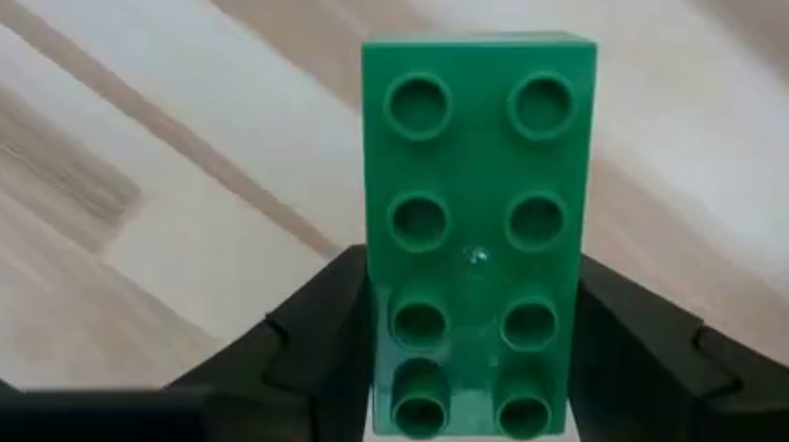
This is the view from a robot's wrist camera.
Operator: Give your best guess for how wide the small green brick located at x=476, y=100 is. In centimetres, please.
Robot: 3.1 cm.
